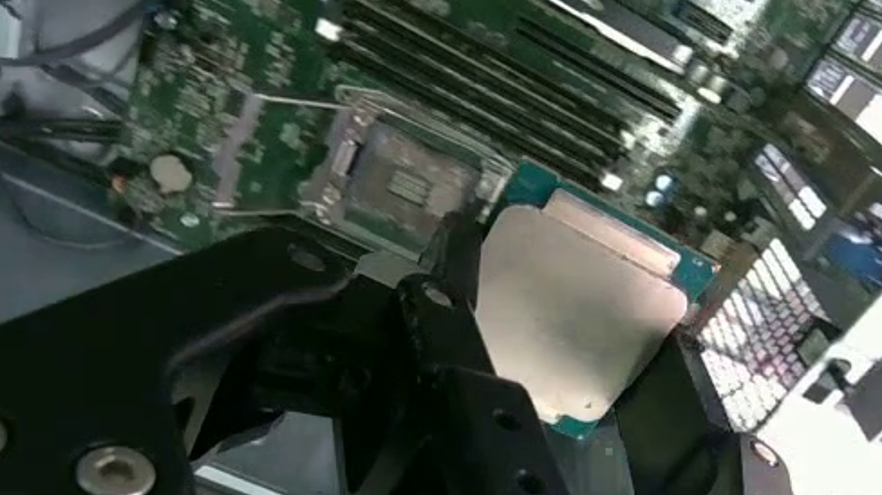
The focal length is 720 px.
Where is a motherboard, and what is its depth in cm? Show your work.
Location: (537, 22)
Edge pixels: (136, 84), (803, 84)
Size in pixels = 803 - 136 = 667 px
True size ~ 32.5 cm
Depth = focal length * true size / size in pixels = 720 * 32.5 / 667 = 35.1 cm
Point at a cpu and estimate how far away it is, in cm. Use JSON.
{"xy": [582, 320], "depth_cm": 14.4}
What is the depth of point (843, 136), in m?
0.279
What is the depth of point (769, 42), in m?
0.329
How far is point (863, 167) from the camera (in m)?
0.257
